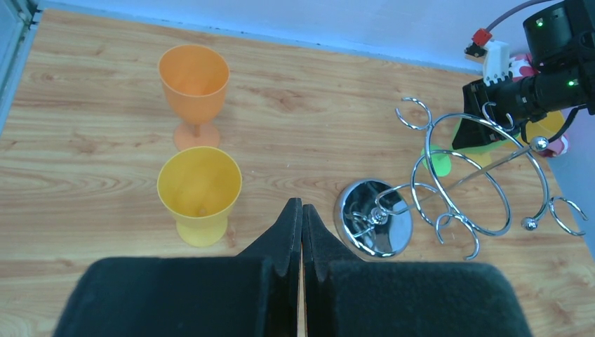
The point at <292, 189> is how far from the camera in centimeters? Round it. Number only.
52
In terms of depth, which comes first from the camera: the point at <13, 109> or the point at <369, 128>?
point at <13, 109>
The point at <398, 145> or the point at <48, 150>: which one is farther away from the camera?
point at <398, 145>
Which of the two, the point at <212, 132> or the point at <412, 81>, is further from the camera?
point at <412, 81>
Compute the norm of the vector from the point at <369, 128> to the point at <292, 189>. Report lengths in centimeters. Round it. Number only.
22
